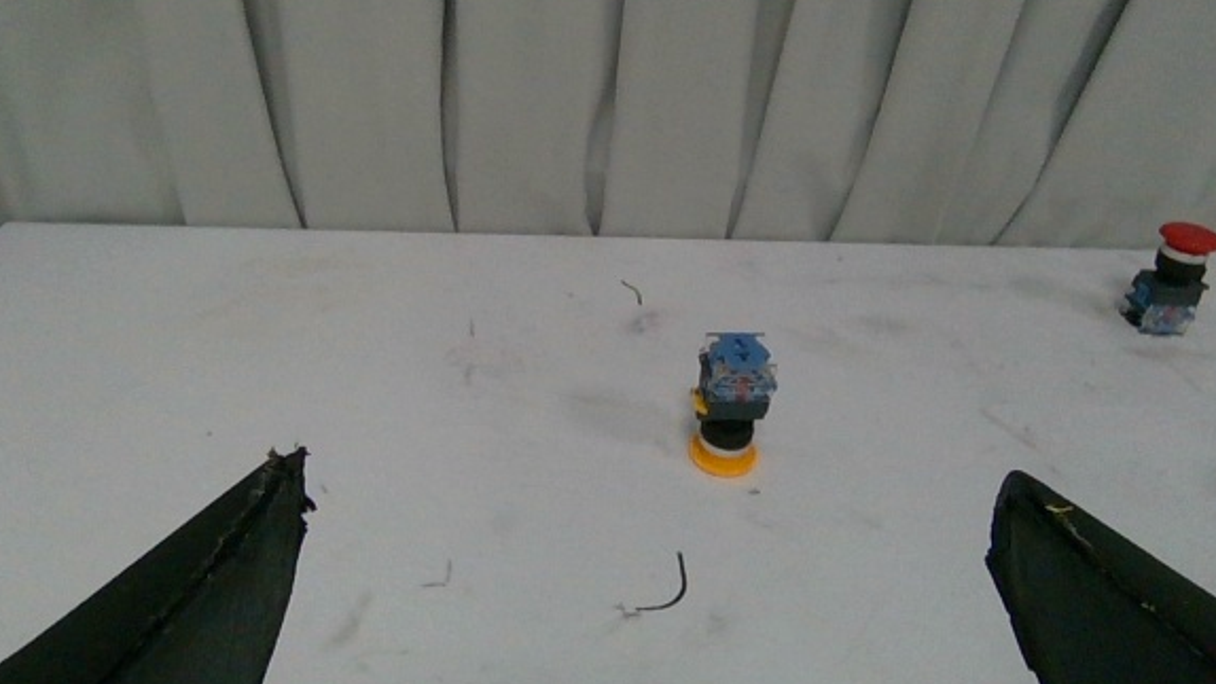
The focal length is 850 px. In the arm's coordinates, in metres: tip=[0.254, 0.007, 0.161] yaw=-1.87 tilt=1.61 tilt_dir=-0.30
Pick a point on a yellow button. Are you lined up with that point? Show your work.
Yellow button: at (731, 403)
Going straight down, the gripper lands: below the picture
Gap right in the picture: about 0.087 m
Gap up in the picture: about 0.278 m
Picture right, in the arm's axes = (cos(yaw), sin(yaw)) = (cos(-1.87), sin(-1.87)) = (-0.295, -0.956)
Picture up, in the arm's axes = (-sin(yaw), cos(yaw)) = (0.956, -0.295)
Move = gap right * picture right + gap up * picture up = 0.087 * (-0.295, -0.956) + 0.278 * (0.956, -0.295) = (0.240, -0.165) m
Goal = tip + move = (0.254, 0.007) + (0.240, -0.165) = (0.494, -0.158) m
Length of the move = sqrt(0.240^2 + (-0.165)^2) = 0.291 m
Lined up (within 0.02 m)? 0.291 >= 0.02, so no
